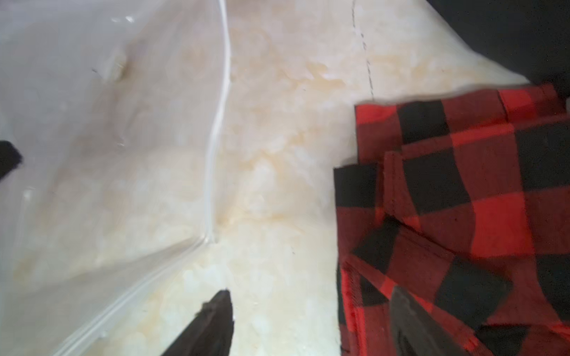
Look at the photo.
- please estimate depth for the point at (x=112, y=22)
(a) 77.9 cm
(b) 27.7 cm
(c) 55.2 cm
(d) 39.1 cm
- d
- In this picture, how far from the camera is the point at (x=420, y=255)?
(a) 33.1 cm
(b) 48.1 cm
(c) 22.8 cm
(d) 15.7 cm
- d
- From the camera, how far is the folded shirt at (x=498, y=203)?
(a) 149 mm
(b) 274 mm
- a
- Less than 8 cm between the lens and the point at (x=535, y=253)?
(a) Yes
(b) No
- b
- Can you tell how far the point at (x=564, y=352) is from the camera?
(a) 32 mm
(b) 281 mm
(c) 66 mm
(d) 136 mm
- d
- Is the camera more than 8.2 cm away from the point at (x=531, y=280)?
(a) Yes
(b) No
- a
